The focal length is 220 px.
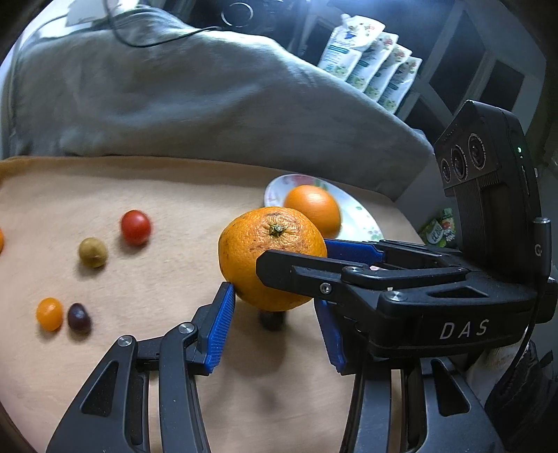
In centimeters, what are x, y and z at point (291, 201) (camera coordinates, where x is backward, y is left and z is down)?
(-23.3, -1.8, -3.3)

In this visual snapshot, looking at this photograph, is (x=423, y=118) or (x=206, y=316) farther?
(x=423, y=118)

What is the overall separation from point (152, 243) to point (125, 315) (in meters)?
0.076

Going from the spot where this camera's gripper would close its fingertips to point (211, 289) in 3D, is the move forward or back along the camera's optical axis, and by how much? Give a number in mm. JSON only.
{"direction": "forward", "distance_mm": 46}

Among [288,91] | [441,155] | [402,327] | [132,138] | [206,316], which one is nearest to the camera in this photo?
[402,327]

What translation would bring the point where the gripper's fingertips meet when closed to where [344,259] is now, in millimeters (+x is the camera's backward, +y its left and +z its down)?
(-25, -53, -14)

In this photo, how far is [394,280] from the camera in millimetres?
65

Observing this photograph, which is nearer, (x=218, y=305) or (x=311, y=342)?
(x=218, y=305)

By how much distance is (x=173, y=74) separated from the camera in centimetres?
17.3

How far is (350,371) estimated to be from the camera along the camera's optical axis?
0.207 feet

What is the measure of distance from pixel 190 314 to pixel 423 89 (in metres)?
1.725

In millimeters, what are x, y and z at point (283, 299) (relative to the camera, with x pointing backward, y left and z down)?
(-119, -5, 39)

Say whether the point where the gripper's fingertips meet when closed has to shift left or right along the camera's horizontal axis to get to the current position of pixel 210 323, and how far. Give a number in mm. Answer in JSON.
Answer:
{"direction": "left", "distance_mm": 27}

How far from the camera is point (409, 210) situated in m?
0.564

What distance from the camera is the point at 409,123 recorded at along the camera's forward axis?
1.198 m

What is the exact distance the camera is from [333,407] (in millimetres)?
131

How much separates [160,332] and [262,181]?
236 millimetres

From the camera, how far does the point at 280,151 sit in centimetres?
29.5

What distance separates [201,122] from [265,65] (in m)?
0.105

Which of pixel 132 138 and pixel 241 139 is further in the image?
pixel 241 139

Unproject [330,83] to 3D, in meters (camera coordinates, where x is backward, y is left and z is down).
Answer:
(-0.240, -0.078, -0.206)

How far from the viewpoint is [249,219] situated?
5.11 inches

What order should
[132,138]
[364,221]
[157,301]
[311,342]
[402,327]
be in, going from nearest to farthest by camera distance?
[402,327] < [157,301] < [311,342] < [132,138] < [364,221]

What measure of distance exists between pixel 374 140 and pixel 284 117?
0.612 ft

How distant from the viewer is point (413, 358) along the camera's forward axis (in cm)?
5.7

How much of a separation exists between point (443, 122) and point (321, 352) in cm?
202.8

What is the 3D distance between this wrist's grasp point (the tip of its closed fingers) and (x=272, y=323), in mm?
63
